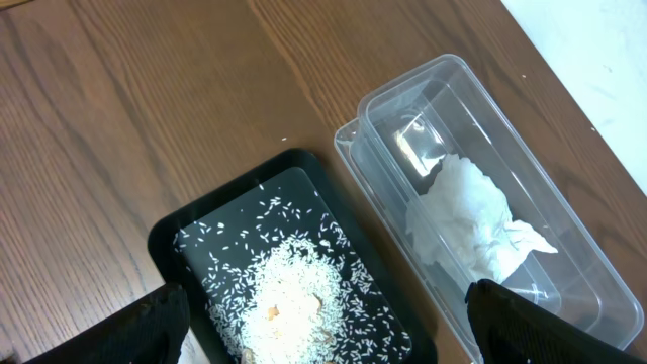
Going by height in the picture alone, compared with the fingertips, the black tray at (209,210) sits higher.
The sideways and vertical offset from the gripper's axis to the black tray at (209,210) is 13cm to the left and 11cm down.
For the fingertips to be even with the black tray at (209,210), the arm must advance 24cm.
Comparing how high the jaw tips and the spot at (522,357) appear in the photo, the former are higher.
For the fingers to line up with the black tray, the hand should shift 13cm to the left.
